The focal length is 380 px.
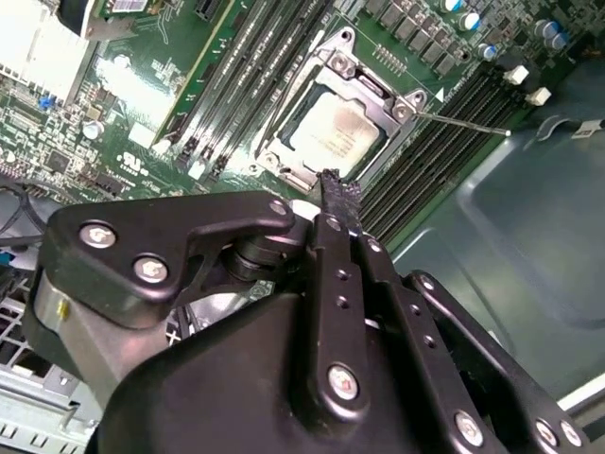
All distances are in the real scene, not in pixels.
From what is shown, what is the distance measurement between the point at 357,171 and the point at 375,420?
18.6cm

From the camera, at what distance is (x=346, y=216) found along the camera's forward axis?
0.461 feet

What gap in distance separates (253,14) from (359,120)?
0.265 feet

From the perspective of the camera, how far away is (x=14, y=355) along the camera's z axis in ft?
0.734

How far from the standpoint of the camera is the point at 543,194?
0.645 feet

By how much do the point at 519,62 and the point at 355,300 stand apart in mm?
188

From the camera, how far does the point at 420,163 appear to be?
240mm

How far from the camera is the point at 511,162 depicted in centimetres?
22.9

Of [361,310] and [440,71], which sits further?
[440,71]

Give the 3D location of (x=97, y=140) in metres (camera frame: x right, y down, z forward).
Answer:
(-0.124, -0.052, 0.228)

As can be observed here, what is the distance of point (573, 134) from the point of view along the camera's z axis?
19.7 cm

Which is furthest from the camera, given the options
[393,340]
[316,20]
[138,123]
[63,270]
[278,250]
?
[138,123]

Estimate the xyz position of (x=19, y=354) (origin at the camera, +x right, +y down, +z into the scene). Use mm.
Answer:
(-171, 79, 225)

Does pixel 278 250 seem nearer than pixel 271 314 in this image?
No

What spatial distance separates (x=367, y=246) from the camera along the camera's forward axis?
12.7 centimetres

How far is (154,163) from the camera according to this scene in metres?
0.237

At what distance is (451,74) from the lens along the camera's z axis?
8.49 inches

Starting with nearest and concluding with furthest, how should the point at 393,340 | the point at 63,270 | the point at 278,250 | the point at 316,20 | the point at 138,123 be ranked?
the point at 63,270 → the point at 393,340 → the point at 278,250 → the point at 316,20 → the point at 138,123

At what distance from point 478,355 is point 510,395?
13 millimetres

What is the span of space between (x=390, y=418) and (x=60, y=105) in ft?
0.785

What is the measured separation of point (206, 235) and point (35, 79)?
186 mm

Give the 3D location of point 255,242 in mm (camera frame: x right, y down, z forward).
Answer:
(-13, 5, 107)

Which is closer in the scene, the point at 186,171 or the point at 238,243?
the point at 238,243
